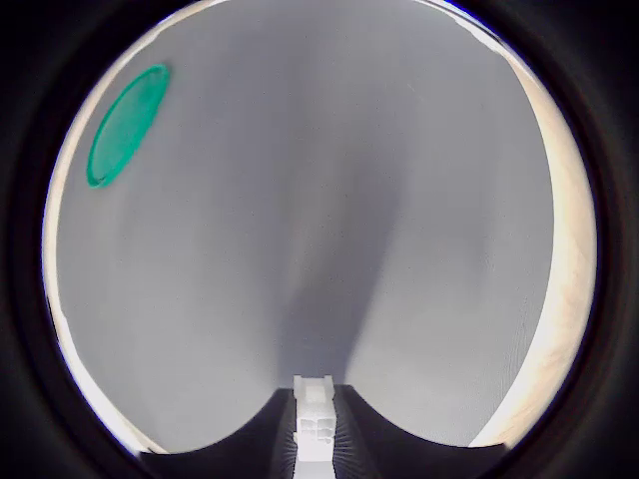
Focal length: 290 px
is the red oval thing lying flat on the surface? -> It's green, not red.
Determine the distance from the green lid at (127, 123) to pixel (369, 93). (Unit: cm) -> 12.3 cm.
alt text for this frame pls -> Fisheye wrist-camera view of a grey surface with a green oval object near the upper left edge.
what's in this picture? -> A round fisheye view shows a mostly bare grey surface with a shadow across it, a green oval item off to one side and gripper parts at the bottom.
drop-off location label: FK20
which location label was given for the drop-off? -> FK20
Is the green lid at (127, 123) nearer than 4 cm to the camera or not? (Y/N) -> N.
